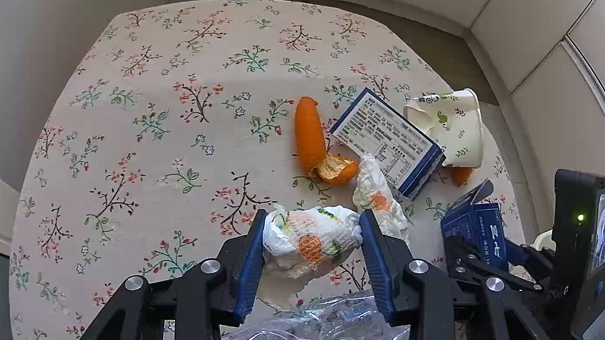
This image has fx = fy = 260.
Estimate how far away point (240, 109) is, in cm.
24.7
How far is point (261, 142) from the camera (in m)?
0.242
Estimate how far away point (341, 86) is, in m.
0.285
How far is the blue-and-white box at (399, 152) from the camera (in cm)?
24.8
